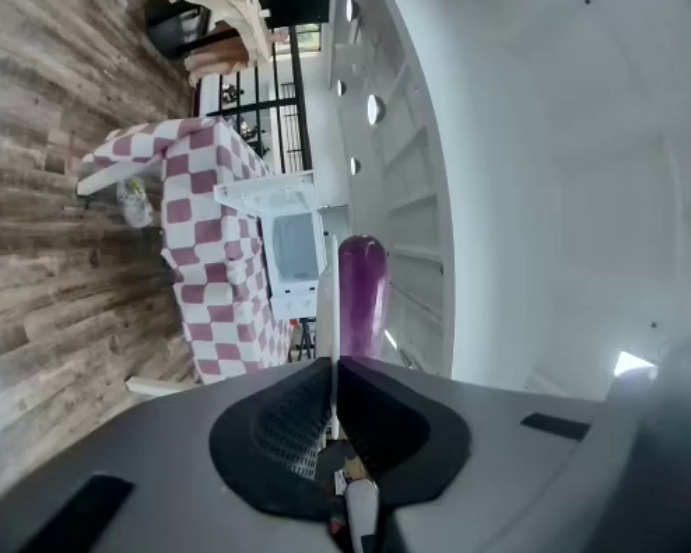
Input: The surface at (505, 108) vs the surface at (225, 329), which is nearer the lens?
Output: surface at (225, 329)
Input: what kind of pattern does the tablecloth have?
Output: it has a checkered pattern of pinkish and white squares.
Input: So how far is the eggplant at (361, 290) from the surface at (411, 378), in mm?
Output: 65
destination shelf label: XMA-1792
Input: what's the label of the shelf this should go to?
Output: XMA-1792
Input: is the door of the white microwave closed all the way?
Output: no, it's wide open
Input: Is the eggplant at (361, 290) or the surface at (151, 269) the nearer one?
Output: eggplant at (361, 290)
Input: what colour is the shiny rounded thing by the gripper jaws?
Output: it's purple.
